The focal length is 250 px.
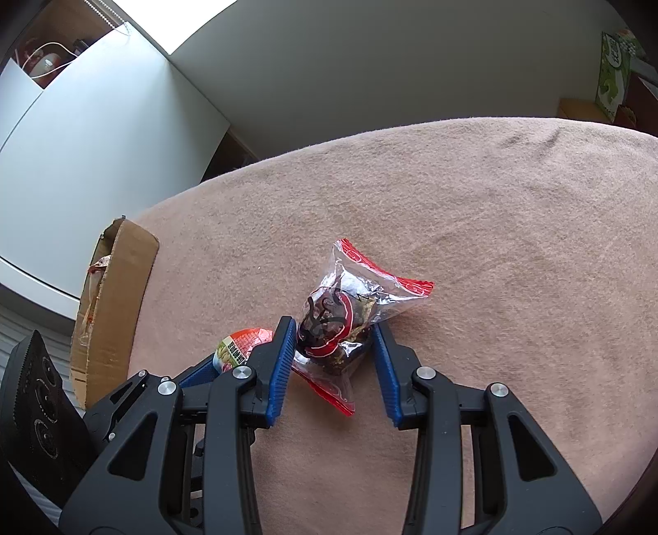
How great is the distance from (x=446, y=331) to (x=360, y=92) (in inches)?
24.60

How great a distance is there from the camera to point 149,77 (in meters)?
0.39

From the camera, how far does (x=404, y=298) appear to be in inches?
4.38

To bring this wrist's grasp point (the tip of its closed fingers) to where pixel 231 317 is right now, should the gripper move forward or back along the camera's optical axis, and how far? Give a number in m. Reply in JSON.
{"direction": "forward", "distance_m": 0.046}

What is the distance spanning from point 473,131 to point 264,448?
258 millimetres

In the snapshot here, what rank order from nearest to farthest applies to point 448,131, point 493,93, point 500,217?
point 500,217
point 448,131
point 493,93

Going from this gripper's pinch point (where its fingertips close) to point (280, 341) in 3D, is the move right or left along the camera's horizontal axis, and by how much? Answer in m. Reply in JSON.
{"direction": "left", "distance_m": 0.021}

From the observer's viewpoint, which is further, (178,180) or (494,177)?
(178,180)

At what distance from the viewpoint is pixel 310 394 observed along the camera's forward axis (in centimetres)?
12.8

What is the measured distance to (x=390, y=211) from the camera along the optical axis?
0.15m

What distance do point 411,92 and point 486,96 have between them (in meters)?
0.20

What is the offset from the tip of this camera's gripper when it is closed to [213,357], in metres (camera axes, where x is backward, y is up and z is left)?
(-0.017, -0.027, 0.078)

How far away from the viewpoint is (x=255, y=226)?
200mm

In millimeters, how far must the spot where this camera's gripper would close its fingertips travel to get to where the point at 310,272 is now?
44

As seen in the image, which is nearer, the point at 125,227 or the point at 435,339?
the point at 435,339

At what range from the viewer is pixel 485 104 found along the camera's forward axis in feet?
1.55

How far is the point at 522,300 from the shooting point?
99 millimetres

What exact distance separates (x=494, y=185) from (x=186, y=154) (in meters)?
0.67

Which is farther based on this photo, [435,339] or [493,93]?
[493,93]

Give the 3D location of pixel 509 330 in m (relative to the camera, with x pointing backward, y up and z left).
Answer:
(-0.097, -0.034, -0.087)

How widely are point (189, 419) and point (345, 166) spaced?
18.2cm

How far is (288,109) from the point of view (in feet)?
2.02

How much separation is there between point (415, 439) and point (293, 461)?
71 millimetres

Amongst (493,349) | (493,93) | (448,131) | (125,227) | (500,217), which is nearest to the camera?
(493,349)

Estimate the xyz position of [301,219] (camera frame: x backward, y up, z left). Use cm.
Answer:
(-18.0, 2.9, 2.0)

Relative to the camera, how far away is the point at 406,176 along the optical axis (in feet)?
0.51

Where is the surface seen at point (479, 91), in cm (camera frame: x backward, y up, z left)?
(-44.4, 41.8, -37.1)
